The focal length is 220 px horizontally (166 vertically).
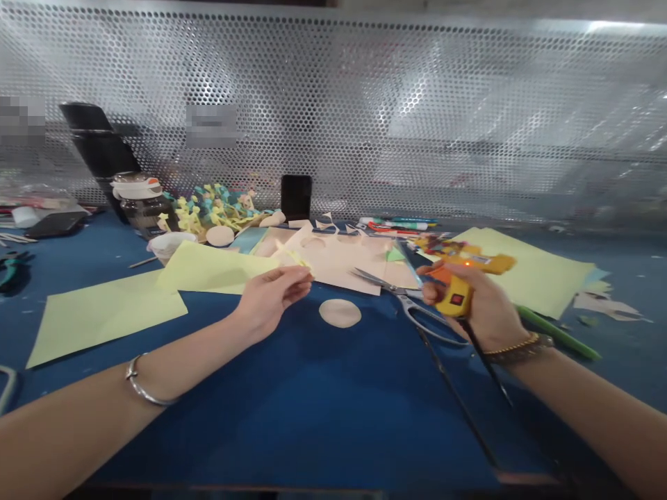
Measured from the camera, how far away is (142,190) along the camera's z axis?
0.358m

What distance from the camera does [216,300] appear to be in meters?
0.316

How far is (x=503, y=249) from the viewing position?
1.854ft

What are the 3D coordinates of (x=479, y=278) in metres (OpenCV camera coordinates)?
(0.149, 0.040, 0.257)

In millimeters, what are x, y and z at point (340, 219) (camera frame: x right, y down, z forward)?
(12, -116, 630)

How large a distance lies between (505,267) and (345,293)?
0.195 metres

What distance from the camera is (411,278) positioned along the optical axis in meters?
0.409

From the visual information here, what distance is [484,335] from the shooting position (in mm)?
253

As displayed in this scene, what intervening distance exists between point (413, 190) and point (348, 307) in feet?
1.749

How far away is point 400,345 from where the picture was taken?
28.0 cm

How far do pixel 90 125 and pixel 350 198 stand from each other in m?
0.586

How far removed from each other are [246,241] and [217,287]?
173 millimetres

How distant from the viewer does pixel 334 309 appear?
313 millimetres

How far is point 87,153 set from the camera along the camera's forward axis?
0.360 metres

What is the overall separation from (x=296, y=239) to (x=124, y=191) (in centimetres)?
34.9

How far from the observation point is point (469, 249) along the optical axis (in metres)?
0.288

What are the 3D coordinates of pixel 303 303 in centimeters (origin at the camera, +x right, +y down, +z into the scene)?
(-4.7, 10.3, 31.5)
